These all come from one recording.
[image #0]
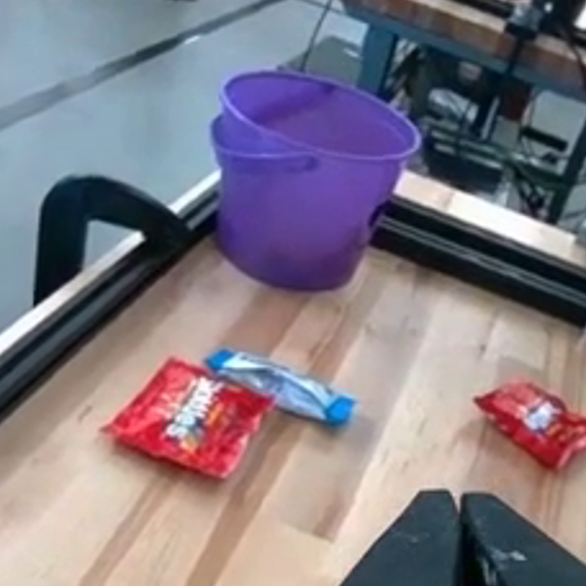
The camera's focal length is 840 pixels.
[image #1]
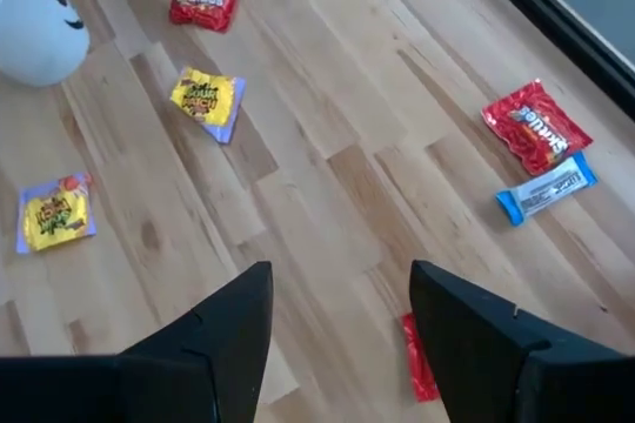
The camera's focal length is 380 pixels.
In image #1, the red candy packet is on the right.
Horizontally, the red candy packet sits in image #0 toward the left.
